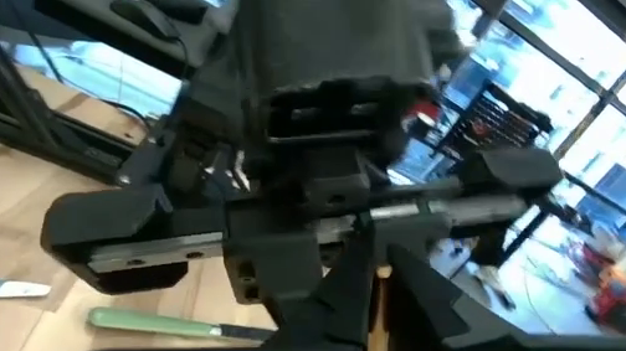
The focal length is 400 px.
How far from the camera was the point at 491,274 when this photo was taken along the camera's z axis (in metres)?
3.066

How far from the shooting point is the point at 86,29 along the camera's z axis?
2.404ft

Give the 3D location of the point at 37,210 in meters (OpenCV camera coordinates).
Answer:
(-0.253, 0.033, 0.383)

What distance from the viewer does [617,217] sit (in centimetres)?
415.8

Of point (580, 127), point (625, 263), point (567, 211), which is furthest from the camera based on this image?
point (625, 263)

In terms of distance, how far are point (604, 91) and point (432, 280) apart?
431.9 cm

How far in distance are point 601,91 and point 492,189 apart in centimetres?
422.1

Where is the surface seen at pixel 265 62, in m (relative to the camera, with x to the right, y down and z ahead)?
(-0.012, -0.030, 0.108)

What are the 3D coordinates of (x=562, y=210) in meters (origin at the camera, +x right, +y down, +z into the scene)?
(1.609, 0.224, 2.476)

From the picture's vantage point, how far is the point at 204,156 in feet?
1.507

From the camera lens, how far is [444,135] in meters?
2.159

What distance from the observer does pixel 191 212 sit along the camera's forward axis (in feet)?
0.473

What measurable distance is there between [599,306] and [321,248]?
430.7cm

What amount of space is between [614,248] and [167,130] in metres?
5.156

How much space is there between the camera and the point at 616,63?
3.357 meters

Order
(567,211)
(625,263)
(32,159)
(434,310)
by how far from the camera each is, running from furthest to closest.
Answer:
(625,263), (567,211), (32,159), (434,310)

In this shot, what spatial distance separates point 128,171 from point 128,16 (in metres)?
0.418

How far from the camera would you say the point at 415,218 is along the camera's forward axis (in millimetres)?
144

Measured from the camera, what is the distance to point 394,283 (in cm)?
8.2

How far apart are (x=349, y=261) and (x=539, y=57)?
3923 mm

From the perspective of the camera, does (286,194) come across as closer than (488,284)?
Yes

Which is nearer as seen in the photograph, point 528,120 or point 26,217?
point 26,217

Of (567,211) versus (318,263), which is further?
(567,211)
